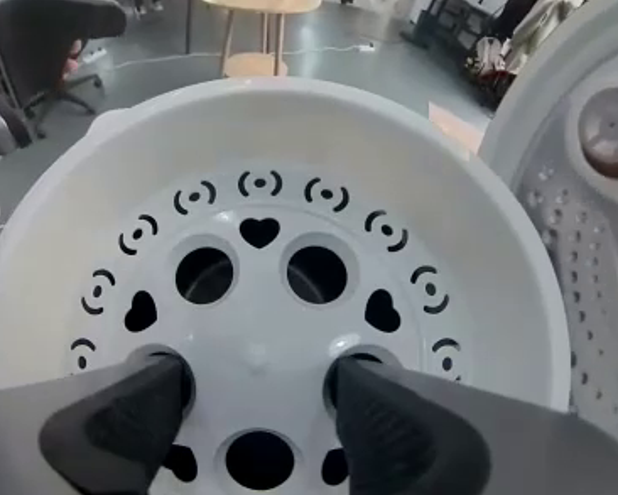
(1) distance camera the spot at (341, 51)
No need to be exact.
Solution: 255 cm
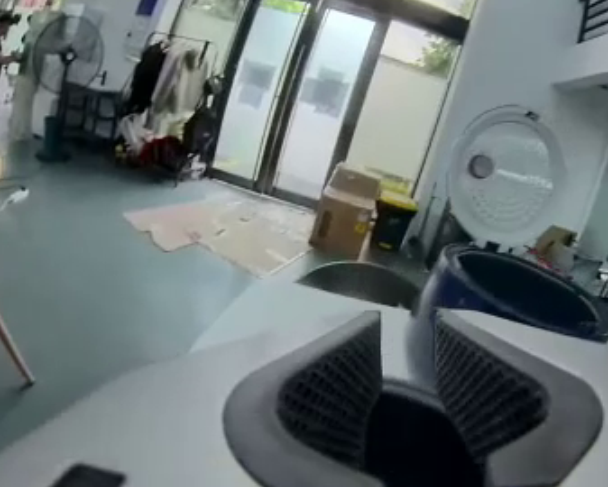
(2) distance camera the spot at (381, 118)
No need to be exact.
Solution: 318 cm
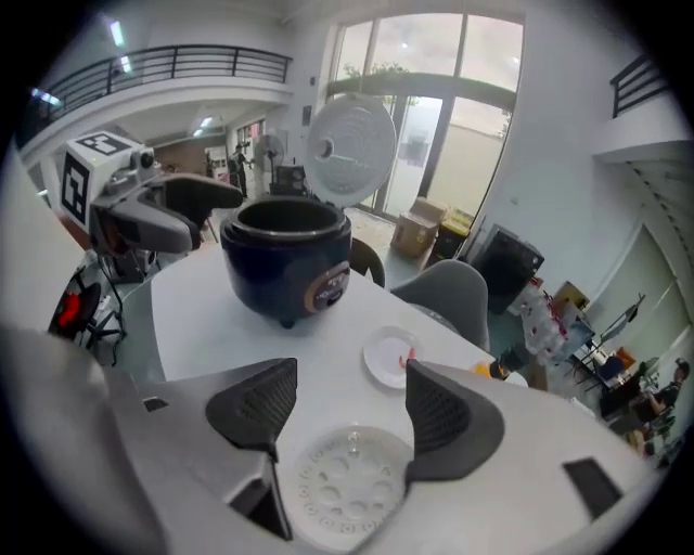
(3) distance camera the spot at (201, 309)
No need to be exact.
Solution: 35 cm
